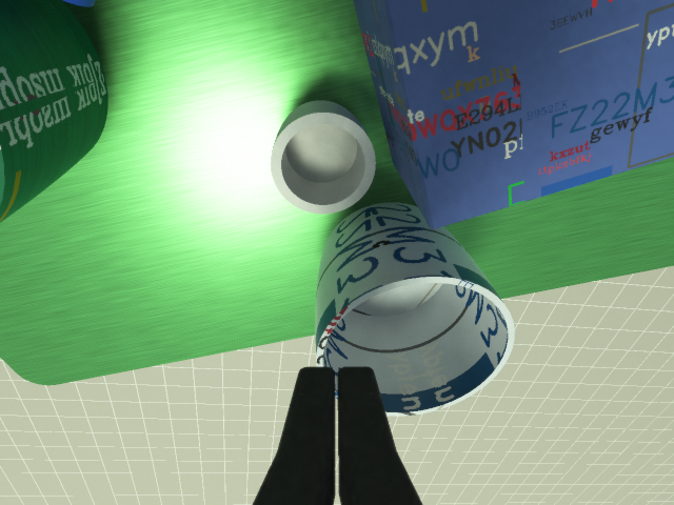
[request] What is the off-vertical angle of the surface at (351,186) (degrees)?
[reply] 2
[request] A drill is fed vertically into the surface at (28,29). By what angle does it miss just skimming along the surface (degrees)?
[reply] 2
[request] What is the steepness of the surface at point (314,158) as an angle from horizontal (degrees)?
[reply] 0
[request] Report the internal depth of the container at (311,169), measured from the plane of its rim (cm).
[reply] 1.9
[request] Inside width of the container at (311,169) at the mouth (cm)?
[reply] 2.8
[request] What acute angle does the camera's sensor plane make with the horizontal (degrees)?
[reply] 33
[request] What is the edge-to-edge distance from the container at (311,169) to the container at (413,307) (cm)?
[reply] 1.2
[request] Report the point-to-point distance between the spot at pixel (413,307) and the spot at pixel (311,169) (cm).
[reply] 8.6
